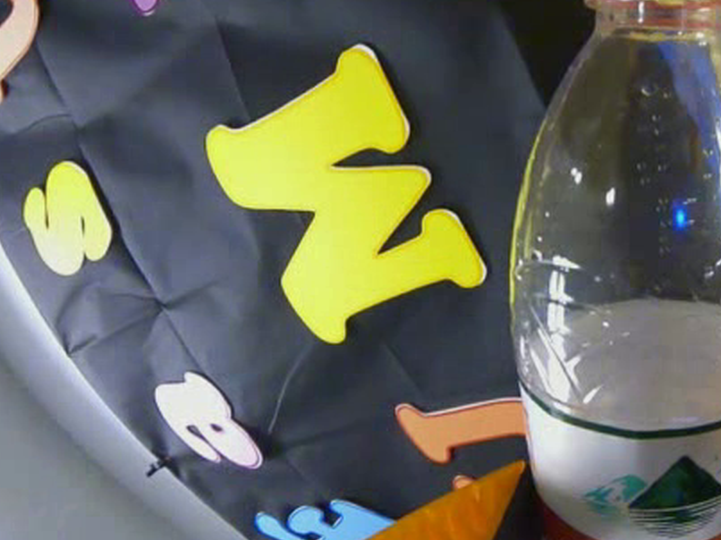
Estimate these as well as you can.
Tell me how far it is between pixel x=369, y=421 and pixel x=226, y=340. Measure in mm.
About 241 mm.

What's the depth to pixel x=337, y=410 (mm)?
About 778 mm.

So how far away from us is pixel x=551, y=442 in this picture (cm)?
About 10.0 cm.

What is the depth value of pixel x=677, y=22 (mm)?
About 75 mm.

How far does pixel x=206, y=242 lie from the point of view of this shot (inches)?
About 30.2 in.

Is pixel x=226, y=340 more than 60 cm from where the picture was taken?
Yes.

